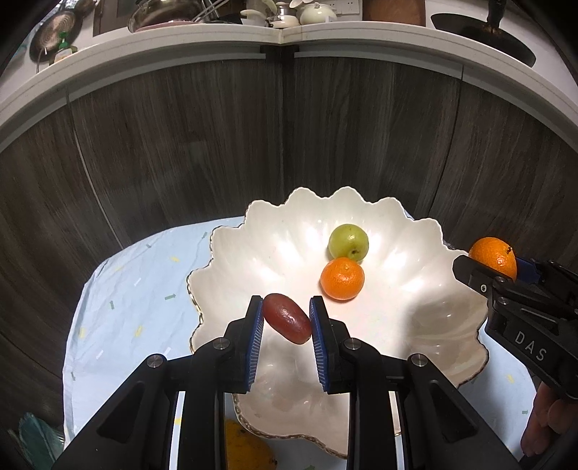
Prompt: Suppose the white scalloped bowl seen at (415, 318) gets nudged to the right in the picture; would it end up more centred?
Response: No.

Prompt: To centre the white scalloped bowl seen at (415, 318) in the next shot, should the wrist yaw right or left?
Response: Right.

